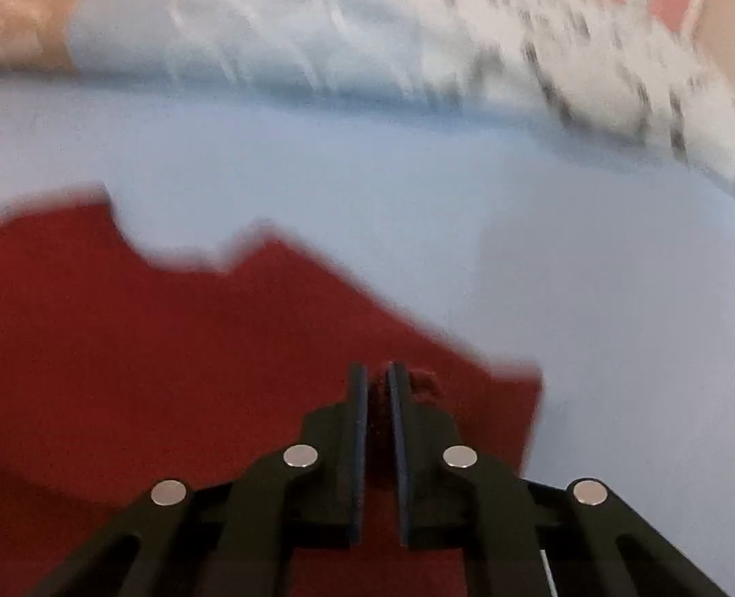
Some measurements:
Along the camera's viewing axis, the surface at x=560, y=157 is 40.2 cm out.
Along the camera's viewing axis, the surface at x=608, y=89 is 37.9 cm out.
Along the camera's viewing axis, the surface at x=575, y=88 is 37.7 cm out.
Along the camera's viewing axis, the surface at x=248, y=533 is 5.9 cm out.
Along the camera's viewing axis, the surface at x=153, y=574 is 4.8 cm out.
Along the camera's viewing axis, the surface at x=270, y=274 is 24.2 cm out.
